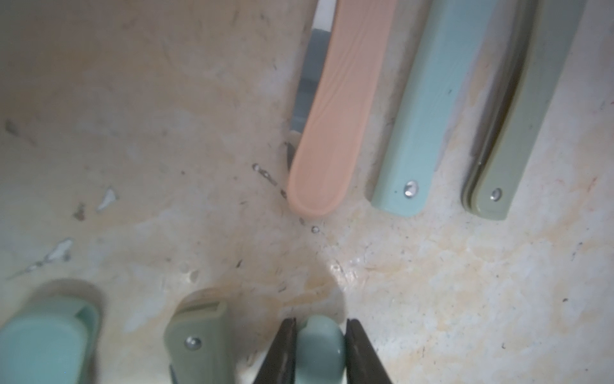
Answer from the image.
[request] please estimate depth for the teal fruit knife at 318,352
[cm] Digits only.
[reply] 7.9
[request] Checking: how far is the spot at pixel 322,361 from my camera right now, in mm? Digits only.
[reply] 78
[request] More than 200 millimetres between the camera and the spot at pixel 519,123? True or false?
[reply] false
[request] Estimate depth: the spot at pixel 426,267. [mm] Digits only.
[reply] 104
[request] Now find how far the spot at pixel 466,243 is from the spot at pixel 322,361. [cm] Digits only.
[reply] 8.6
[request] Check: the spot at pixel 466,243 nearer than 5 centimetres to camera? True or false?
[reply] false
